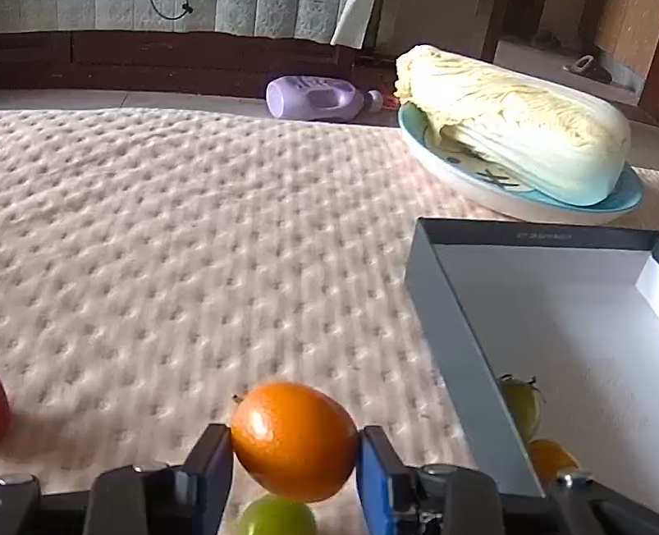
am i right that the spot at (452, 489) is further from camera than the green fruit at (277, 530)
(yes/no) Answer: no
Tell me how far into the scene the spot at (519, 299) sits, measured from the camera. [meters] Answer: about 0.337 meters
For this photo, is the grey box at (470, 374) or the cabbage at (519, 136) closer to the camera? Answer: the grey box
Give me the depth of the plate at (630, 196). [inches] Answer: about 16.9 inches
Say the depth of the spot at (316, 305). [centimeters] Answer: about 31.4 centimeters
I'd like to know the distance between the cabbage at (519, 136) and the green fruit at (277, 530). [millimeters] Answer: about 339 millimeters
